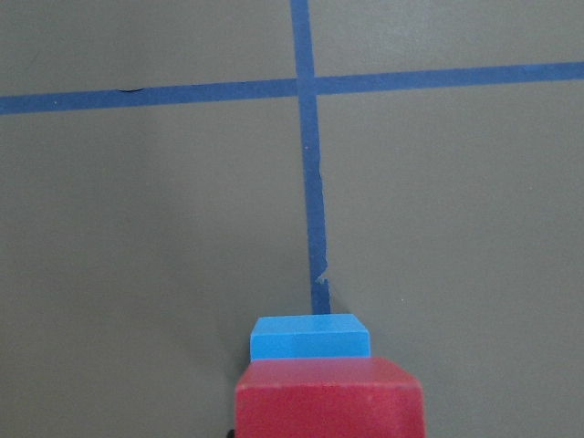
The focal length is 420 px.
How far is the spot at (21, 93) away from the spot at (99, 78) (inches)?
1.7 inches.
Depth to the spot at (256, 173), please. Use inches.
9.0 inches.
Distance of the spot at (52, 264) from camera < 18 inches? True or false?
True.
